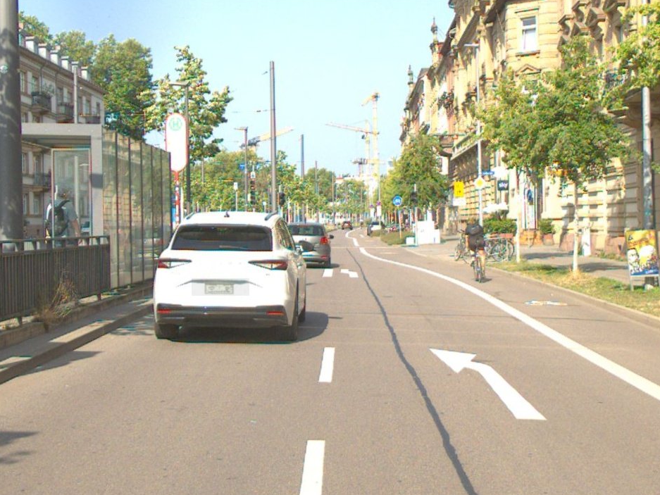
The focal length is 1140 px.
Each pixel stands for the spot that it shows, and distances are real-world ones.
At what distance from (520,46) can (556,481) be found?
58.3 metres

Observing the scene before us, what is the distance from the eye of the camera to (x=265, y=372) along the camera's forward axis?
457 inches

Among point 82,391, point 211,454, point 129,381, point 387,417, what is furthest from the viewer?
point 129,381

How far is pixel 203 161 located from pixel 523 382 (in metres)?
21.2

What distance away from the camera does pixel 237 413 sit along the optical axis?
29.5ft

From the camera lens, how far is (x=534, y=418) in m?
9.04

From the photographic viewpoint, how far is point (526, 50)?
207 feet

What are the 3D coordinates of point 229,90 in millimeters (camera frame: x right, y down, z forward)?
(-2782, -4125, 31220)

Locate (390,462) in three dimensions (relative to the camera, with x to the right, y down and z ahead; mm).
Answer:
(386, 1304, 7309)

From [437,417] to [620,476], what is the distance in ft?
7.19

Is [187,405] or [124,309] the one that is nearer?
[187,405]

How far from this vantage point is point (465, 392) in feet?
34.0

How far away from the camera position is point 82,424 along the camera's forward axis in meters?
8.46

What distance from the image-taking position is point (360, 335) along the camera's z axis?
15387mm

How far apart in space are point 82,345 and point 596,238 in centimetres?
3049

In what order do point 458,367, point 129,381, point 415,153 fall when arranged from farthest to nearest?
point 415,153 > point 458,367 > point 129,381

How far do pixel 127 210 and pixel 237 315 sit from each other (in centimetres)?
807

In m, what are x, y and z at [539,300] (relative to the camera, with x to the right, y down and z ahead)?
(4.14, 0.99, 22.62)

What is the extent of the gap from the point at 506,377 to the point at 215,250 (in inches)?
151

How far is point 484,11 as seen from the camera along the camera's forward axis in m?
71.9

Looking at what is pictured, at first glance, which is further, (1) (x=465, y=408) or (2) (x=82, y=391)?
(2) (x=82, y=391)

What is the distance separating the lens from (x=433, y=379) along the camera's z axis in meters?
11.2

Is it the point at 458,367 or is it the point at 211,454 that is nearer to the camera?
the point at 211,454
